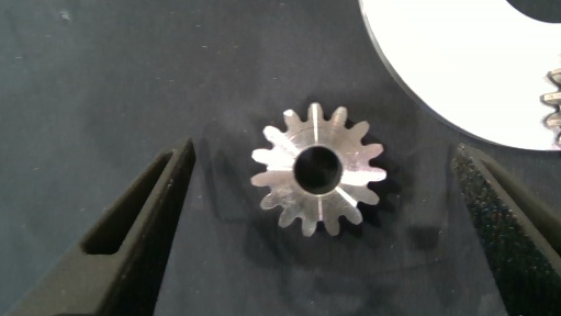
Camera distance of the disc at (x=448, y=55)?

Approx. 123 mm.

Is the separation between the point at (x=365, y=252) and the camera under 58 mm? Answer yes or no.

No.

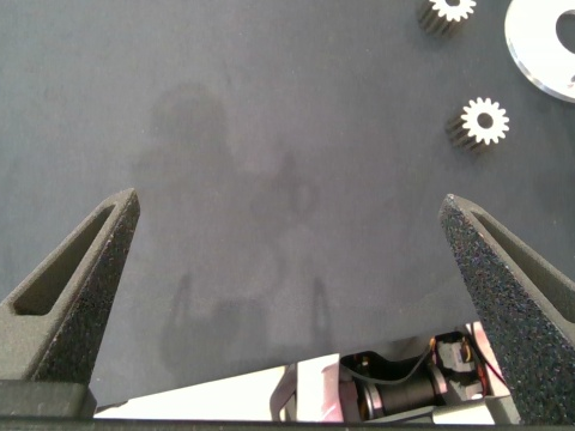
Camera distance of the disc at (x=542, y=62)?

Approx. 380 mm.

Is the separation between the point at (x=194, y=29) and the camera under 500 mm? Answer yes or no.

Yes.

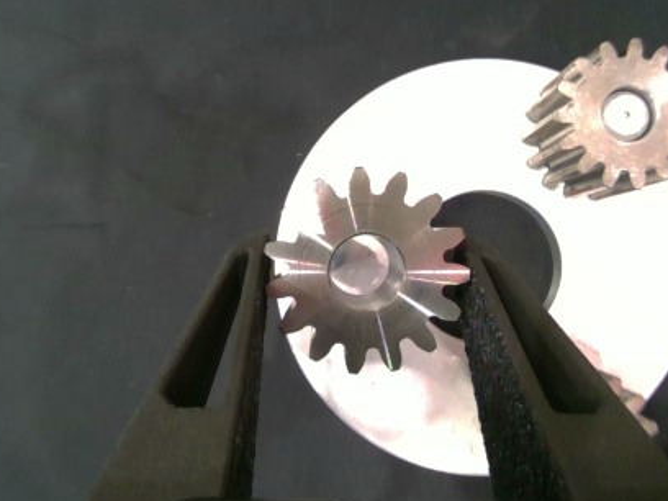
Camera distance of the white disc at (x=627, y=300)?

Approx. 177 mm.

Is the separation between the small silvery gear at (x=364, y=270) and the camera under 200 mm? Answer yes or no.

Yes.

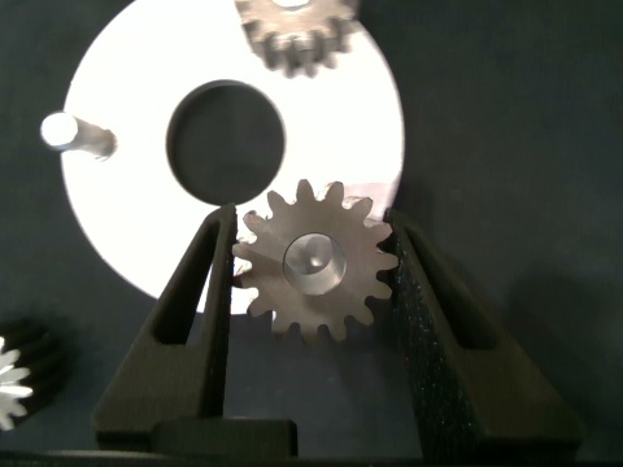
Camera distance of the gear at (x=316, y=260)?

Approx. 113 mm.

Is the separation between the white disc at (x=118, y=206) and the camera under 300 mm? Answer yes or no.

Yes.

